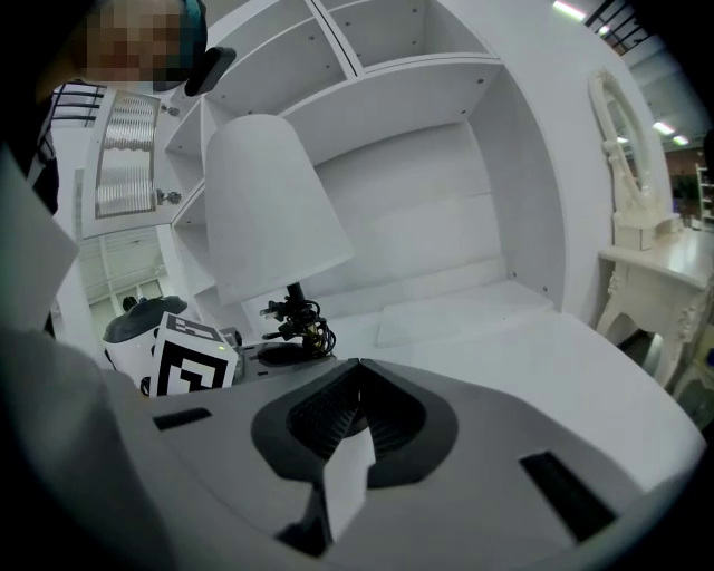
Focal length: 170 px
lens-to-lamp at pixel (273, 224) distance - 0.119m
sensor-to-spot at pixel (243, 320) distance - 0.574m
which farther the spot at pixel (450, 205) or the spot at pixel (441, 335) - the spot at pixel (450, 205)
range to the spot at pixel (326, 293) - 0.594m
sensor-to-spot at pixel (412, 357) distance - 0.288m
the spot at pixel (326, 293) → the lamp at pixel (273, 224) length - 0.485m
the spot at pixel (470, 255) depth from viewpoint - 0.439m
